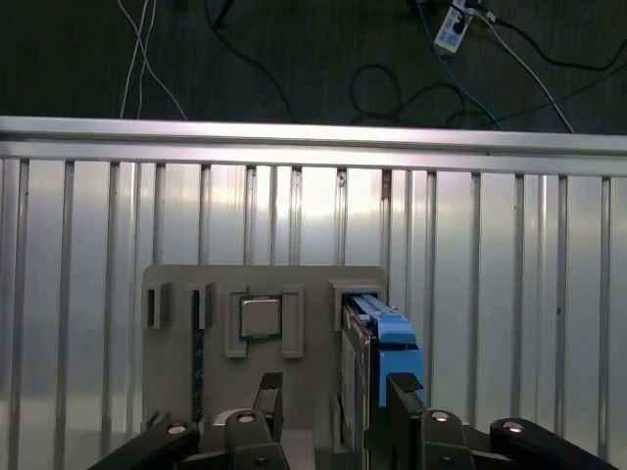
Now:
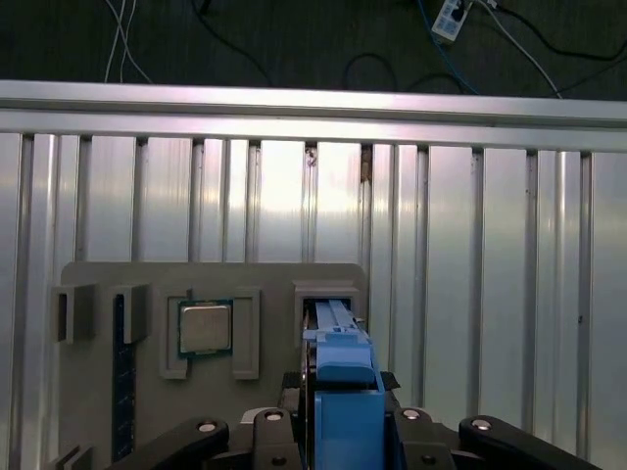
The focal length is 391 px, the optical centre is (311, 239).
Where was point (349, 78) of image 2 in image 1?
[356, 88]
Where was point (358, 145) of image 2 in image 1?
[379, 170]
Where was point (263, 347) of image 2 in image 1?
[305, 332]
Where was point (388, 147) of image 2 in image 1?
[404, 172]
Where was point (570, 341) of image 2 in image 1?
[550, 328]
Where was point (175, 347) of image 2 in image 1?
[237, 332]
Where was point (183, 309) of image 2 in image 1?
[244, 302]
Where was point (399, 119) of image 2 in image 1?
[412, 149]
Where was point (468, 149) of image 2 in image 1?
[468, 173]
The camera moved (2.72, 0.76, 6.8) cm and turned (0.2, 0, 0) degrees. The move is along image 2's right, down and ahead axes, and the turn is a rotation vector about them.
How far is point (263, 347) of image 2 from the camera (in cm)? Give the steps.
Same point in image 1: (305, 332)
Lens distortion: small
Corrected for the turn = (305, 332) rotated by (-0.2, 0, 0) degrees = (305, 333)
Disparity in x = 305 - 263 = 42 px
Pixels from centre = 305 - 311 = -6 px
Depth = (focal length * move right - pixels from centre * move ahead) / disparity = (391 * 2.72 - (-6) * 6.8) / 42 = (1063.52 - (-40.8)) / 42 = 1104.32 / 42 = 26.3 cm
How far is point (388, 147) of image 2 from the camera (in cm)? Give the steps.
Same point in image 1: (404, 172)
Lens distortion: small
Corrected for the turn = (404, 172) rotated by (-0.2, 0, 0) degrees = (404, 173)
Disparity in y = 173 - 147 = 26 px
Pixels from centre = 173 - 239 = -66 px
Depth = (focal length * move down - pixels from centre * move ahead) / disparity = (391 * 0.76 - (-66) * 6.8) / 26 = (297.16 - (-448.8)) / 26 = 745.96 / 26 = 28.7 cm
